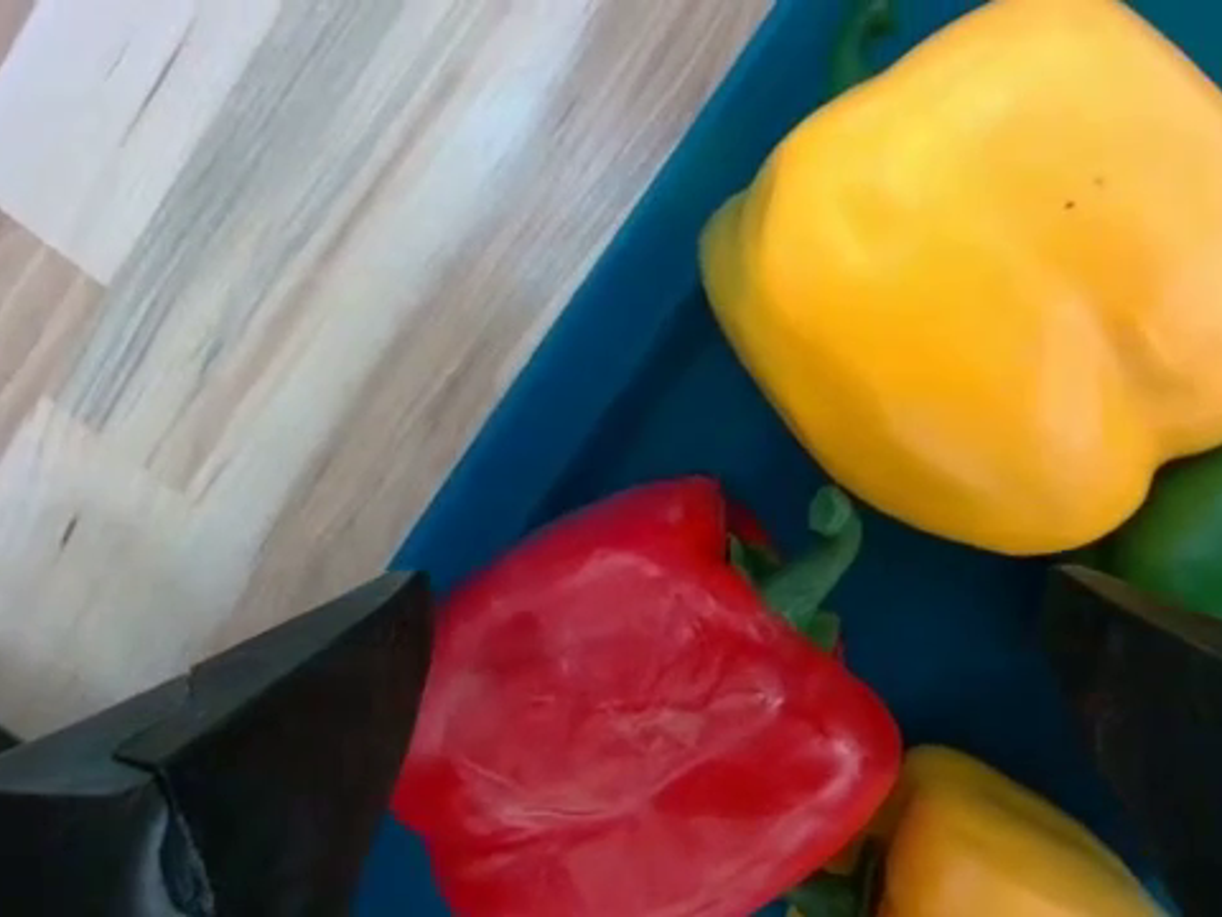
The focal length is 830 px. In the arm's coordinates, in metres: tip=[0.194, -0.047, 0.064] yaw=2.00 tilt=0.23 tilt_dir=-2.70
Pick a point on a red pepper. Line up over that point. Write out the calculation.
Red pepper: pixel (632, 714)
Going straight down, the gripper lands at: (731, 586)
Gap right in the picture: about -0.015 m
Gap up in the picture: about -0.018 m
Picture right, in the arm's axes = (cos(yaw), sin(yaw)) = (cos(2.00), sin(2.00)) = (-0.416, 0.909)
Picture up, in the arm's axes = (-sin(yaw), cos(yaw)) = (-0.909, -0.416)
Move = gap right * picture right + gap up * picture up = -0.015 * (-0.416, 0.909) + (-0.018) * (-0.909, -0.416) = (0.023, -0.006) m
Target = tip + move = (0.194, -0.047) + (0.023, -0.006) = (0.217, -0.053) m
Distance to move = sqrt(0.023^2 + (-0.006)^2) = 0.024 m
Lined up before moving (within 0.02 m)? 0.024 >= 0.02, so no
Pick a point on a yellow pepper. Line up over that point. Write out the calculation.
Yellow pepper: pixel (1024, 268)
Going straight down, the gripper lands at: (731, 586)
Gap right in the picture: about 0.037 m
Gap up in the picture: about 0.045 m
Picture right, in the arm's axes = (cos(yaw), sin(yaw)) = (cos(2.00), sin(2.00)) = (-0.416, 0.909)
Picture up, in the arm's axes = (-sin(yaw), cos(yaw)) = (-0.909, -0.416)
Move = gap right * picture right + gap up * picture up = 0.037 * (-0.416, 0.909) + 0.045 * (-0.909, -0.416) = (-0.056, 0.015) m
Target = tip + move = (0.194, -0.047) + (-0.056, 0.015) = (0.138, -0.032) m
Distance to move = sqrt((-0.056)^2 + 0.015^2) = 0.058 m
Lined up before moving (within 0.02 m)? 0.058 >= 0.02, so no
